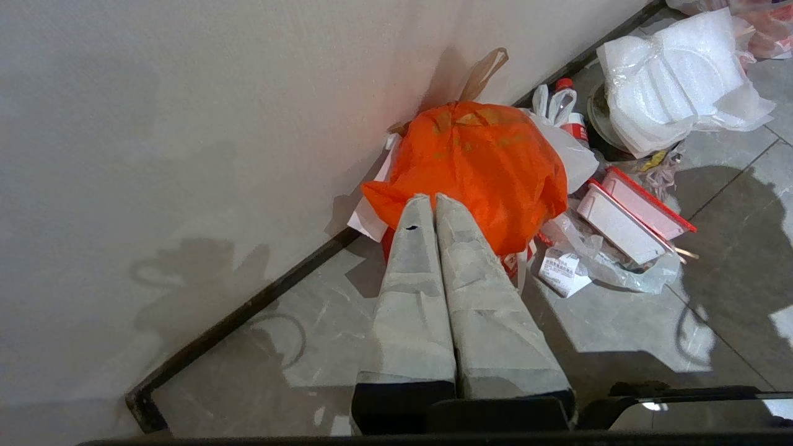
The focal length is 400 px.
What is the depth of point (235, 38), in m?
0.28
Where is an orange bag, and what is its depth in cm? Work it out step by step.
Position in the image: (489, 155)
Edges: (386, 179), (567, 183)
Size in the image = √((567 - 386)² + (183 - 179)²) = 181 px
Physical size ≈ 22.7 cm
Depth = focal length × physical size / size in the image = 400 × 22.7 / 181 = 50.2 cm
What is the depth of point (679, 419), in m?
0.41
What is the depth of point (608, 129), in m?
0.73
